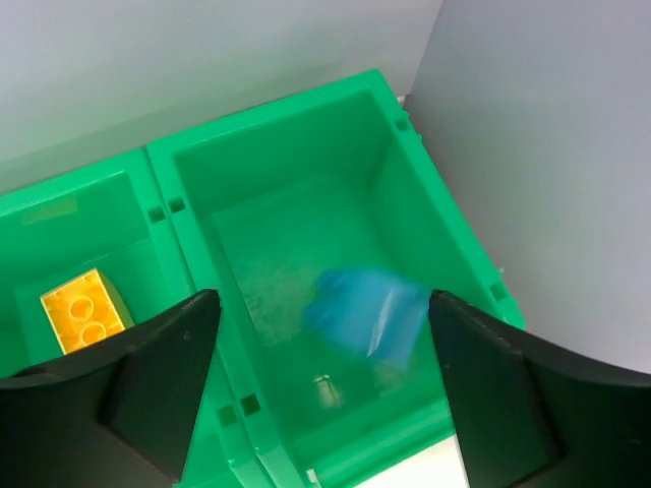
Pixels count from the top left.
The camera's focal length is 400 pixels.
Stitching this image onto the left end of a panorama, would the yellow brick at (86, 312) sit nearer the stitch line than the far edge? -> no
After a vertical flip of this frame, where would the yellow brick at (86, 312) appear: left or right? -> left
